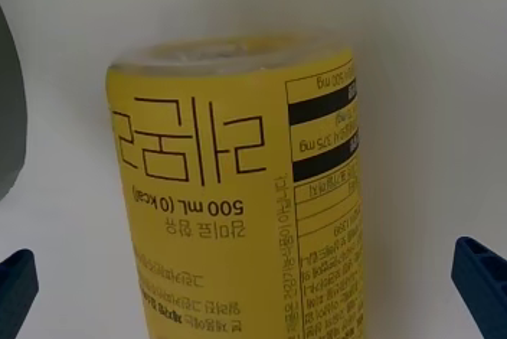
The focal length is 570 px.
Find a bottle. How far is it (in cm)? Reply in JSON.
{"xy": [248, 297], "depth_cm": 12.8}
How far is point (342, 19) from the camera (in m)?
0.163
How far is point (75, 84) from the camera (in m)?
0.221
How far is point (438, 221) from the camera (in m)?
0.167
